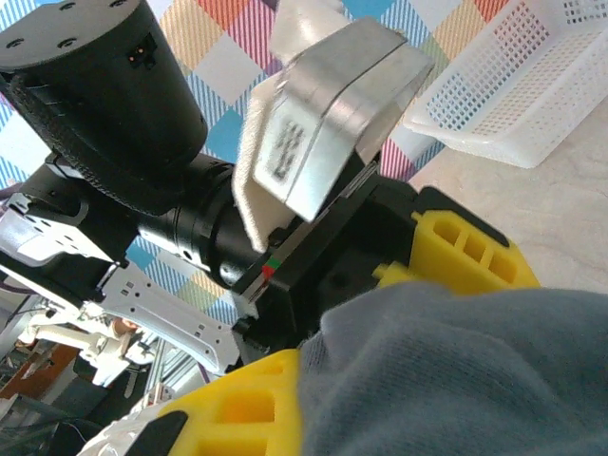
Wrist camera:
Depth estimate for the point at 248,323, please. Roughly is fine.
Looks like 130 millimeters.
Which is nearer to us in this shot, the point at 155,85 or the point at 571,138?
Closer: the point at 155,85
How far away does the point at 551,271 sit from the point where this was shot? Roughly is fine.
The depth is 412 millimeters.
Which one is farther, camera-wise: the point at 479,293 or the point at 575,14?
My answer is the point at 575,14.
So how far away from us is the point at 249,356 in this picture? Roughly is fine.
Looks like 134 millimeters.
How long would a straight line from the point at 571,138 to the point at 575,14 be? Roughly is fine.
I'd say 277 millimeters.
Distance of the point at 248,323 relative to the point at 551,271? Roughly is fine.
Roughly 412 millimeters.
